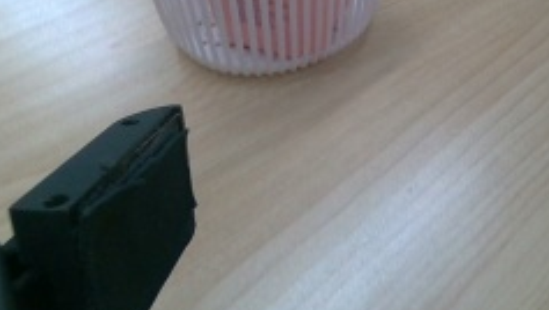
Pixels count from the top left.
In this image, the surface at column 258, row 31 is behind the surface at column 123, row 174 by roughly 6.6 inches.
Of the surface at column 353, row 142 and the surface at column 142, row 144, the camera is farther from the surface at column 353, row 142.
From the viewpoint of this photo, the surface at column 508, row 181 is 9.0 inches away.
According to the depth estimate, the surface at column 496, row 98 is 10.3 inches from the camera.
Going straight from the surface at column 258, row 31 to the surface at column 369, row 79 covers 2.7 inches.
